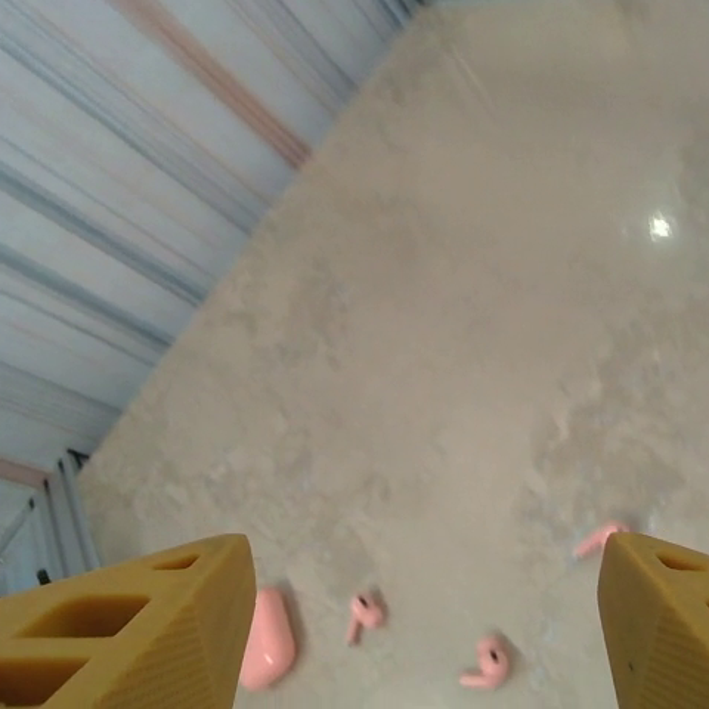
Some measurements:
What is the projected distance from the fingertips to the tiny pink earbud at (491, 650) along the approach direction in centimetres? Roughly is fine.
13 cm
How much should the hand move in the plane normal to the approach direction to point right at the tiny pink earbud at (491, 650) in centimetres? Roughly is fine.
3 cm right and 21 cm down
